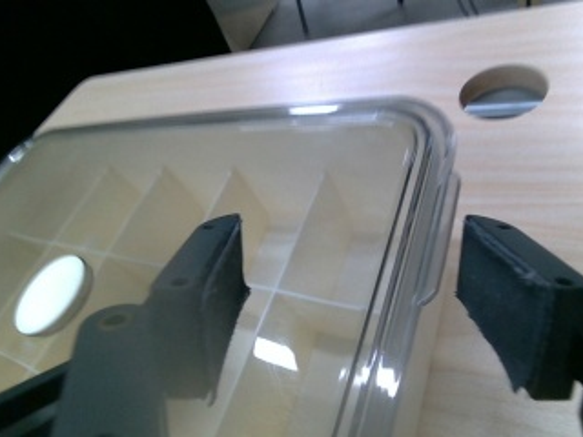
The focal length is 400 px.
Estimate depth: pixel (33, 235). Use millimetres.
Maybe 290 millimetres.
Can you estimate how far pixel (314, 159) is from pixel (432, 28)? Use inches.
About 7.6 inches, straight-line.
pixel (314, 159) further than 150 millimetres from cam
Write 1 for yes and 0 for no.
1
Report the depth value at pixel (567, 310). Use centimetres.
Depth: 6.6 centimetres.
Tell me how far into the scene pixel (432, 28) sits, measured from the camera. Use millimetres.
Depth: 297 millimetres.
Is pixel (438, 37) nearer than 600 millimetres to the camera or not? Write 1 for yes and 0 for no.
1
